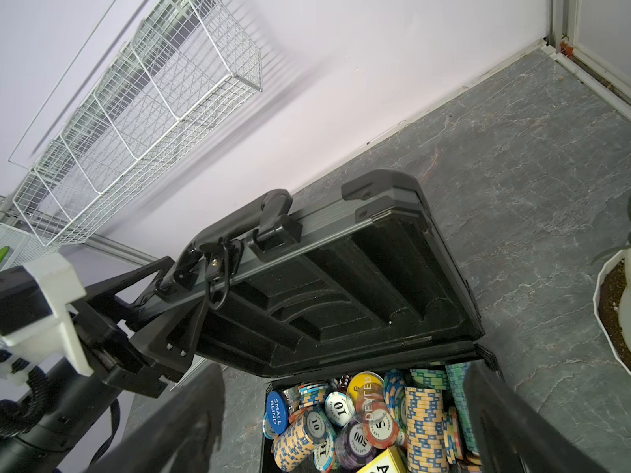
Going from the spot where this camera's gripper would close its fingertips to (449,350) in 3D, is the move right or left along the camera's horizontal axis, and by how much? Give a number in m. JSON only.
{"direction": "right", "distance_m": 0.120}

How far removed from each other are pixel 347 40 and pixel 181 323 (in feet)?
1.539

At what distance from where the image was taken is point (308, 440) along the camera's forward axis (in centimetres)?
30.2

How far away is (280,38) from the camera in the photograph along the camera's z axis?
45.0 centimetres

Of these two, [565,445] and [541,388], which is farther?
[541,388]

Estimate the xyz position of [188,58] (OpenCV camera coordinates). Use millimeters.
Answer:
(-209, -281, 464)

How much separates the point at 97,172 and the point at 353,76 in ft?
1.942

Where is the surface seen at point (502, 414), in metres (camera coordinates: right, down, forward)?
(0.052, 0.046, 0.070)

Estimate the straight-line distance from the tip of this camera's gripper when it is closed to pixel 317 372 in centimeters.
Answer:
25.0

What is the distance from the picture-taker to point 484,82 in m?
0.459

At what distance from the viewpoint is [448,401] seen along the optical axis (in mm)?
254

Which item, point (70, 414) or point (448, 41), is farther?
point (448, 41)

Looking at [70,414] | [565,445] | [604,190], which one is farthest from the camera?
[604,190]

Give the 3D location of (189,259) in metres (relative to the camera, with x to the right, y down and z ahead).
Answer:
(-0.108, 0.018, 0.246)

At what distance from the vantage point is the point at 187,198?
2.419 ft

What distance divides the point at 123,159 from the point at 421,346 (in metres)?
0.674

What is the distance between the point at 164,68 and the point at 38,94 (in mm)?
228

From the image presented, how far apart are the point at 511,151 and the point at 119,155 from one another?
752mm

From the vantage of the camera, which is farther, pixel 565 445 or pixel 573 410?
pixel 573 410

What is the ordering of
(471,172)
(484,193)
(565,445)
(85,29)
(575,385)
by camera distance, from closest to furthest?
(565,445) < (575,385) < (484,193) < (471,172) < (85,29)

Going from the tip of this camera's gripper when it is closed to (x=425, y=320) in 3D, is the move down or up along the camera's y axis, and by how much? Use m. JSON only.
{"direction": "down", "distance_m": 0.029}

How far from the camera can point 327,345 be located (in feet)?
1.018

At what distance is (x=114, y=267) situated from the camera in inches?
34.38

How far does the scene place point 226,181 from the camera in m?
0.691

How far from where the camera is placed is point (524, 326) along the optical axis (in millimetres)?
284

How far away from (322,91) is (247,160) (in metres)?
0.235

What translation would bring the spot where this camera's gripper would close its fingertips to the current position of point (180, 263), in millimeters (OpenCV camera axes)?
(-126, -27, 148)
